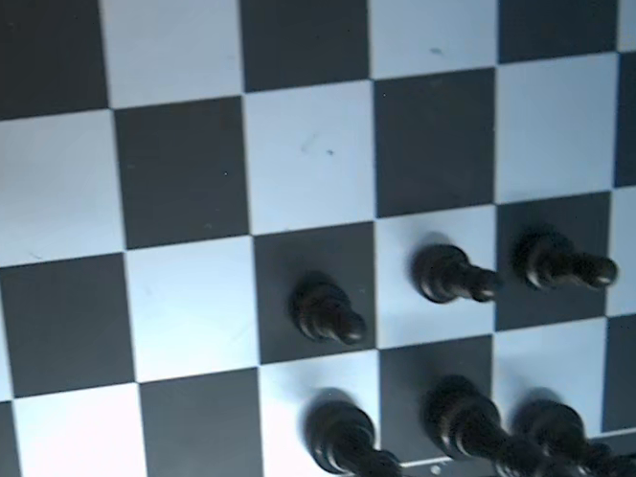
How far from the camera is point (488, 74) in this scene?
0.677 ft

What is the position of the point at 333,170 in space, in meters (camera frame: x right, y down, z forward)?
(0.002, -0.017, 0.192)

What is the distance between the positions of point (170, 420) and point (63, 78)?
0.094 m

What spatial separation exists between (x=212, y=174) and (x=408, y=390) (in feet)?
0.281

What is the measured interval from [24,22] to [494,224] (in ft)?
0.467

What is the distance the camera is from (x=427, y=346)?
8.23 inches

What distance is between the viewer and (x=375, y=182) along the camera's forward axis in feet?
0.645

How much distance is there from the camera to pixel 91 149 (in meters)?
0.164

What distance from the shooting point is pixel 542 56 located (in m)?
0.212

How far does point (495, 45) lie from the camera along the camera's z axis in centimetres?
20.6

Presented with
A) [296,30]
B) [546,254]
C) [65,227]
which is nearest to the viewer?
[65,227]

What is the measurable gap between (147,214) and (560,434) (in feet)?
0.442

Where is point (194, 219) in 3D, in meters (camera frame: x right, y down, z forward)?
(-0.034, -0.005, 0.177)

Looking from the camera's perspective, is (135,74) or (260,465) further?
(260,465)

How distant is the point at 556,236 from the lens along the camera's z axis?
8.55 inches

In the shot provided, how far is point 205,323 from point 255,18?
7.8cm

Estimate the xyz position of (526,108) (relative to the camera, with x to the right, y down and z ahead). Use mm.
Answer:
(53, -33, 212)

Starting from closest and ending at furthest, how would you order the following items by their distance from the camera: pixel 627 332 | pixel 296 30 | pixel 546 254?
1. pixel 296 30
2. pixel 546 254
3. pixel 627 332

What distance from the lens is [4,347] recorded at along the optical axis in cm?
16.0

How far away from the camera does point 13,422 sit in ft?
0.533

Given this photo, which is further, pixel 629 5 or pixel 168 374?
pixel 629 5

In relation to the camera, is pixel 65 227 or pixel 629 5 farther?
pixel 629 5

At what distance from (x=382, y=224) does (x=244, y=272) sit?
41 millimetres
